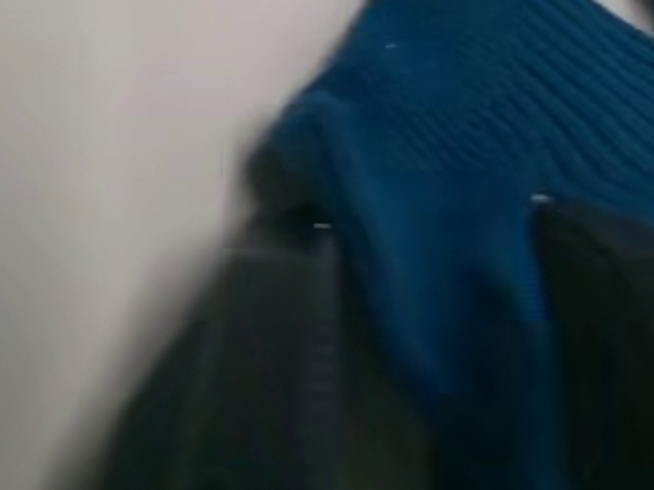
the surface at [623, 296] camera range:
7.4cm
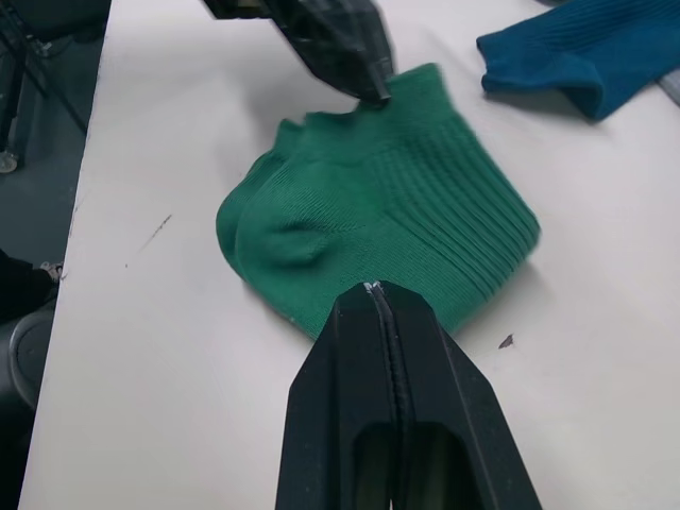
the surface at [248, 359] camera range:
15.1cm
